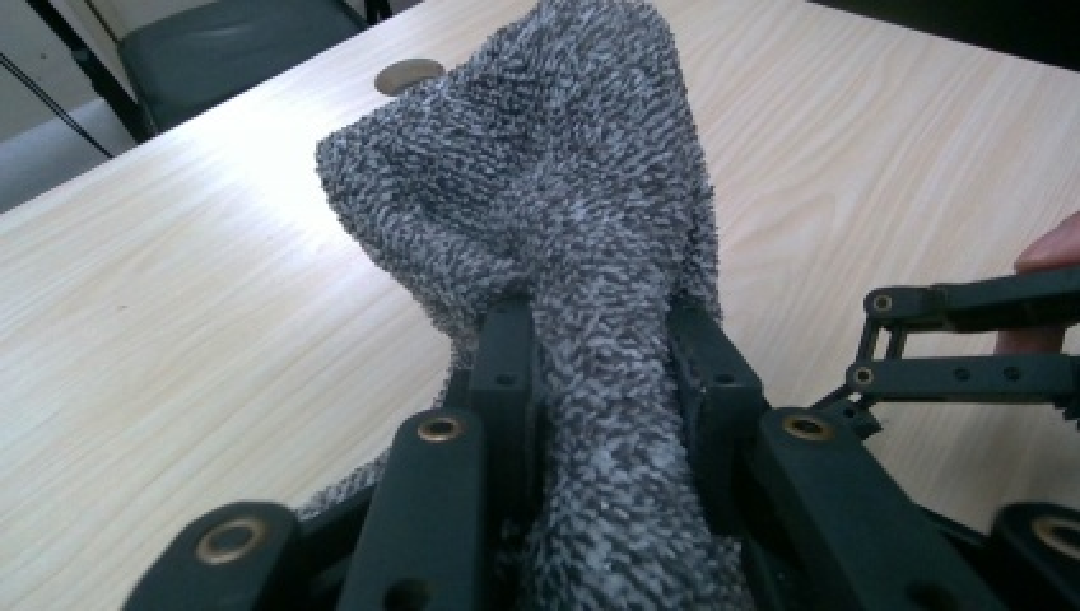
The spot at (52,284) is zero centimetres above the tabletop.
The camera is twenty centimetres above the tabletop.
